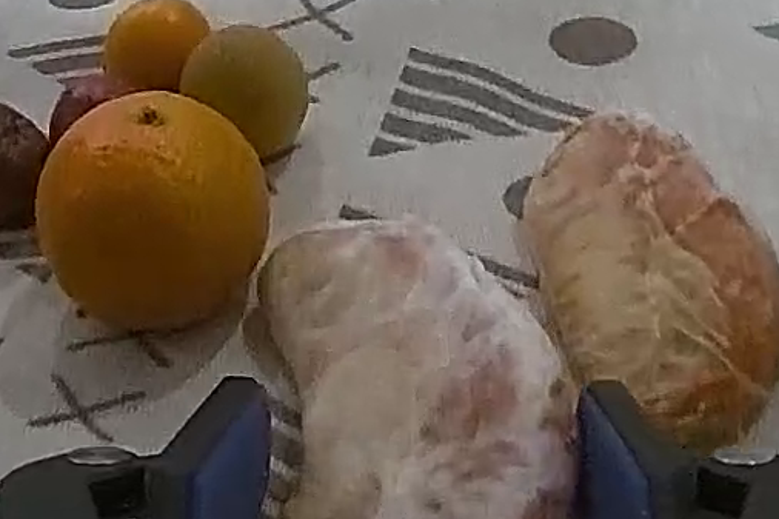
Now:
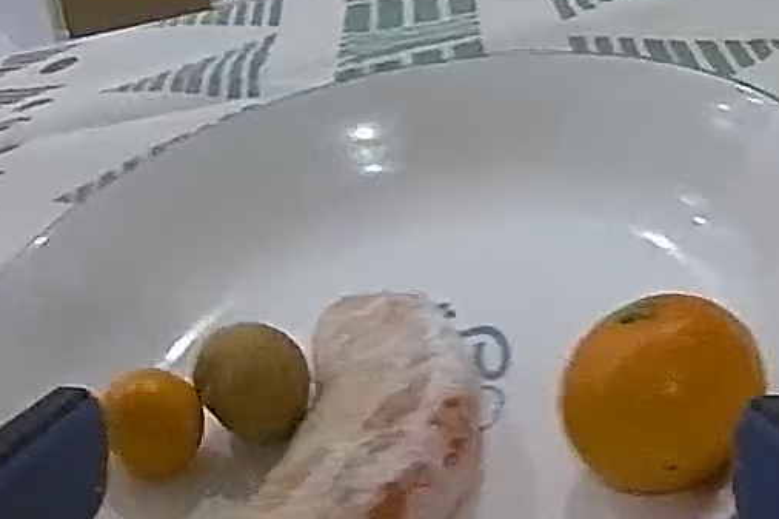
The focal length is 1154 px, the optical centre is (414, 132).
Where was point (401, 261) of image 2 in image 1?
out of view
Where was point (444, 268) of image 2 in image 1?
out of view
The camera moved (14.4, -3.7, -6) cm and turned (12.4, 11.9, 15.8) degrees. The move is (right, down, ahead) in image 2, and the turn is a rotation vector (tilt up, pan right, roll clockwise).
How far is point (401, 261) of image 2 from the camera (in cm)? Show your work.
Same point in image 1: out of view, so can't triangulate
Depth by eye ≈ 30.0 cm
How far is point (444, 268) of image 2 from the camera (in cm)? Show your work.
Same point in image 1: out of view, so can't triangulate
Depth by eye ≈ 29.5 cm
